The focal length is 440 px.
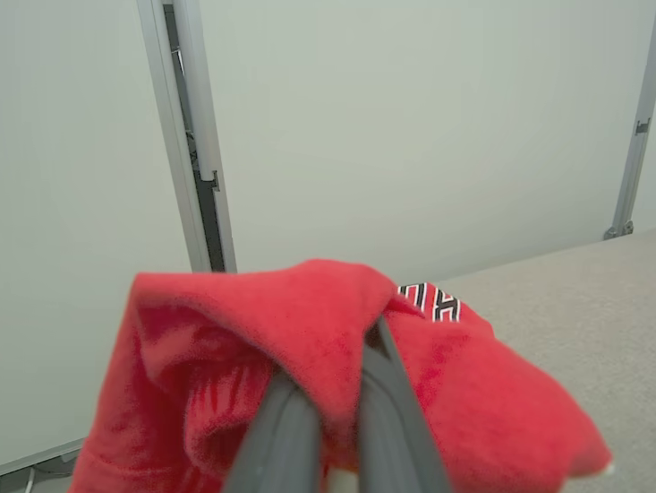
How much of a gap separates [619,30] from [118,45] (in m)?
0.99

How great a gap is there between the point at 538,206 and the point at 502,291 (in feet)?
1.84

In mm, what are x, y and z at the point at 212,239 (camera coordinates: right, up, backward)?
(-193, 10, -733)

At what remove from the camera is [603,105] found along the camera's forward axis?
38.81 inches

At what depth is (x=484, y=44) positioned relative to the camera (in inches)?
31.60

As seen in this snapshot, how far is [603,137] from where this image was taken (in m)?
1.02

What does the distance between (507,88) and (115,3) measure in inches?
27.00

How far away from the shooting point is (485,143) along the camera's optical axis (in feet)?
2.90

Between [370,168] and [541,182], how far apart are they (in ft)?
1.50

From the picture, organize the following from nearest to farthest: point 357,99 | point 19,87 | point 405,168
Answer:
1. point 19,87
2. point 357,99
3. point 405,168

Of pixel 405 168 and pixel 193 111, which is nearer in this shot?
pixel 193 111

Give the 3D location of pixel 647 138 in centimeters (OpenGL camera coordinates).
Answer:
(80.6, 27.3, -107.1)

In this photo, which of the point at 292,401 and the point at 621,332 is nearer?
the point at 292,401

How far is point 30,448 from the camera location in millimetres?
707

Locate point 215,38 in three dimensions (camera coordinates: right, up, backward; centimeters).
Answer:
(-15.9, 29.1, -63.0)

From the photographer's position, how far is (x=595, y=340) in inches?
16.84

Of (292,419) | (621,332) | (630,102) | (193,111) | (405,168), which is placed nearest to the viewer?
(292,419)

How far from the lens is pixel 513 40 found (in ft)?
2.70

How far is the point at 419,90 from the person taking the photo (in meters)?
0.78

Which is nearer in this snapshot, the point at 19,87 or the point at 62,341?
the point at 19,87

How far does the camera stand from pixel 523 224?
1.02 metres

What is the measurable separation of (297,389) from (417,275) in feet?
2.88

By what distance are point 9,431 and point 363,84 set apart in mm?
803
